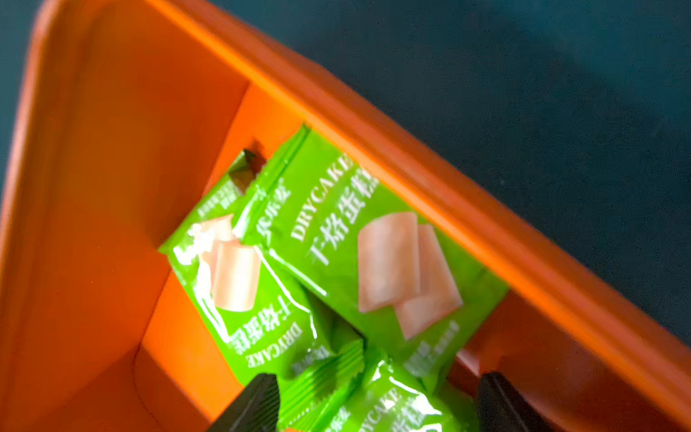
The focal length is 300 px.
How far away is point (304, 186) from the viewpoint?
8.9cm

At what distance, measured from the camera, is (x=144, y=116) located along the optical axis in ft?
0.290

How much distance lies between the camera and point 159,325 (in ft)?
0.503

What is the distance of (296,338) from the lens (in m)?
0.094

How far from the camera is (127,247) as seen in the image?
114mm

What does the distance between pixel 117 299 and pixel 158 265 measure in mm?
18

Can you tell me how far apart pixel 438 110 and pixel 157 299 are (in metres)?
0.148

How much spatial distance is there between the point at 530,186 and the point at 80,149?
0.404ft

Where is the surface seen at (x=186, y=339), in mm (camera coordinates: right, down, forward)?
(-76, 55, 149)

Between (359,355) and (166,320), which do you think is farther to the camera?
(166,320)

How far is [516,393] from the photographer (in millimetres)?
80

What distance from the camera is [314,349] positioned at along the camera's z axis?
0.092 metres

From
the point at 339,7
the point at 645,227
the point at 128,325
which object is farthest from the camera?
the point at 128,325

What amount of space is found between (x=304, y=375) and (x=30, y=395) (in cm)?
11.0

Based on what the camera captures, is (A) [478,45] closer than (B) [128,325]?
Yes

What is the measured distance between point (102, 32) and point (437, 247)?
0.088 m

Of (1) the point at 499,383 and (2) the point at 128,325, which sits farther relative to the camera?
(2) the point at 128,325

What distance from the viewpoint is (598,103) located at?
0.081 m

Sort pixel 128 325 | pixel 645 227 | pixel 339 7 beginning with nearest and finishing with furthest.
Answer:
pixel 645 227, pixel 339 7, pixel 128 325

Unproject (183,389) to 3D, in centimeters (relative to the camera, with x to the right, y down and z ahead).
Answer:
(-8.1, 8.2, 15.5)

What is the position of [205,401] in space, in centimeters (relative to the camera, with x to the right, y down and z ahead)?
(-6.8, 8.5, 15.1)

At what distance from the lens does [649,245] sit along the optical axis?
81 mm

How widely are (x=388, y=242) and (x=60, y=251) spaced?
9.5 cm
